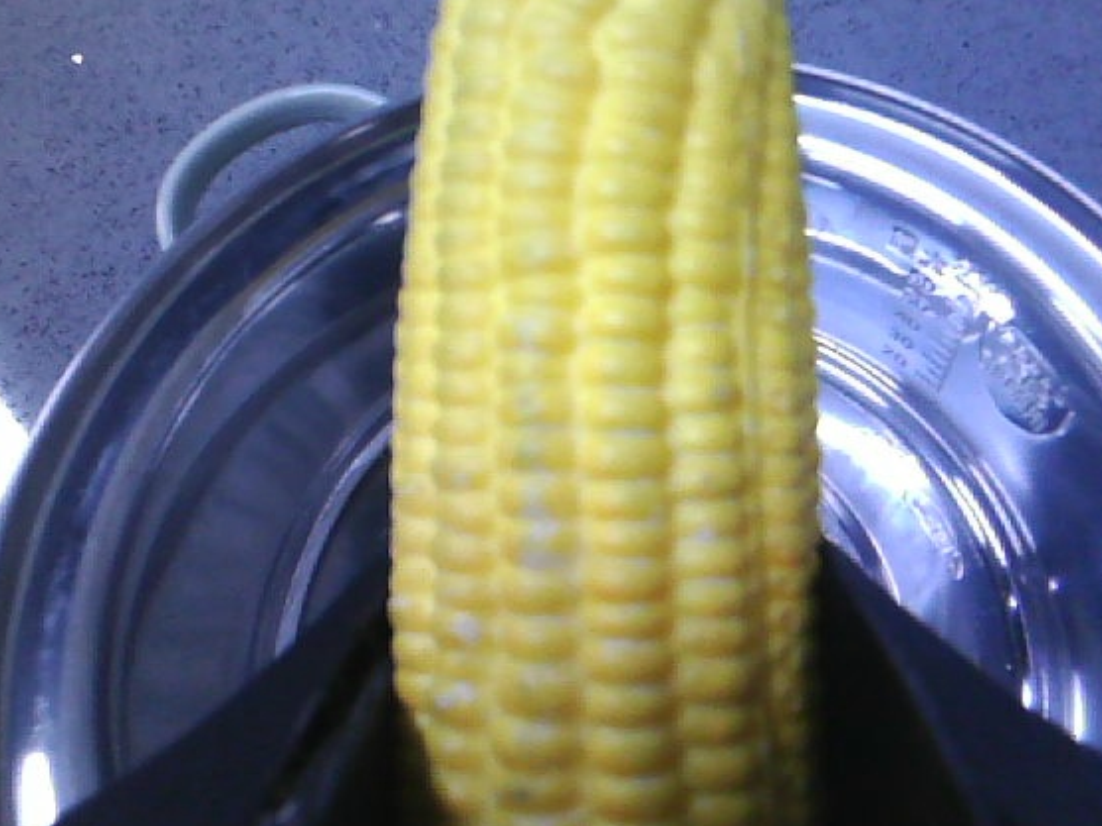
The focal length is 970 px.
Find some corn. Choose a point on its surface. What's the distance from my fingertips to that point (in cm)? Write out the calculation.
Where the fingertips would meet: pixel (611, 623), depth ≈ 11.7 cm
Corn: pixel (603, 551), depth ≈ 8.2 cm
Forward = object depth − fingertip depth = 8.2 − 11.7 = -3.5 cm
Right of the fingertips ≈ -0.2 cm
Down from the fingertips ≈ -1.5 cm
Distance = √(forward² + right² + down²) = √((-3.5)² + (-0.2)² + (-1.5)²) = 3.8 cm
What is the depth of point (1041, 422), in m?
0.21
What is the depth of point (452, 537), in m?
0.09
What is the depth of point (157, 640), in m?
0.20
